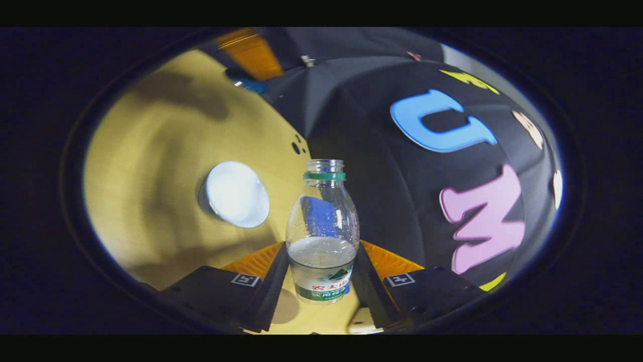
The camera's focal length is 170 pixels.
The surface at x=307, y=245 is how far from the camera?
Maybe 11.5 centimeters.

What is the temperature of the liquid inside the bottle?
The temperature of the liquid cannot be determined from the photo.

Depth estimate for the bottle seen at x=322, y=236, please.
That's 11.4 centimeters.

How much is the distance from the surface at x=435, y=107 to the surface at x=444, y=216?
approx 49.1 centimeters

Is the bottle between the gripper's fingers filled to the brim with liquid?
No, the bottle is only partly filled.

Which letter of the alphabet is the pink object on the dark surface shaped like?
The letter M.

